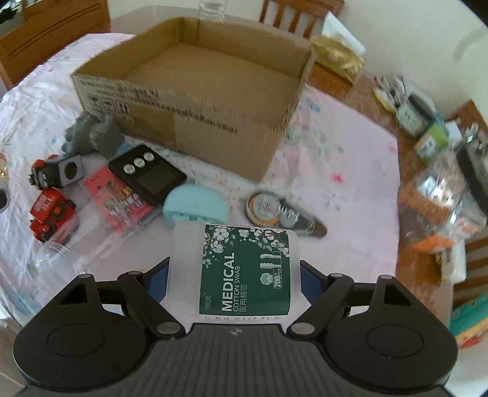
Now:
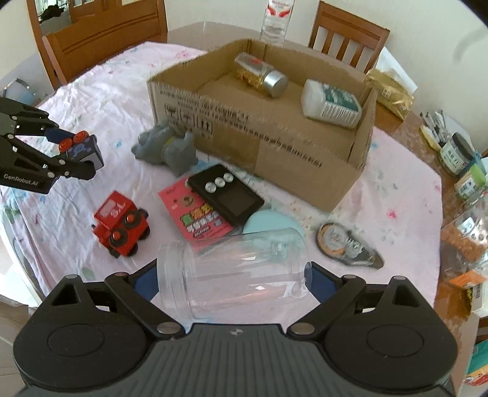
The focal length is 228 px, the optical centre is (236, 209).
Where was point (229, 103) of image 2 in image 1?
[156, 83]
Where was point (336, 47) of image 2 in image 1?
[288, 20]
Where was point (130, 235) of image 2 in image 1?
[58, 227]
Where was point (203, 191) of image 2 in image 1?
[122, 173]
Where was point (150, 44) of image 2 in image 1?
[90, 36]
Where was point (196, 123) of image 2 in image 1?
[116, 107]
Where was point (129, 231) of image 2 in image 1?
[58, 223]
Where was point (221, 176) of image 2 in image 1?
[141, 156]
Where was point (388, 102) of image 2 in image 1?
[336, 67]
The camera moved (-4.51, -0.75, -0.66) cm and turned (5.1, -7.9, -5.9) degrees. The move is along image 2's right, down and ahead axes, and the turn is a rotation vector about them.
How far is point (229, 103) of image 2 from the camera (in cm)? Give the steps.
Match in image 1: (156, 83)
Lens distortion: too large to triangulate
Depth by eye ≈ 30.0 cm
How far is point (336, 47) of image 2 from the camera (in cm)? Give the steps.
Match in image 1: (288, 20)
Lens distortion: too large to triangulate
Depth by eye ≈ 88.6 cm
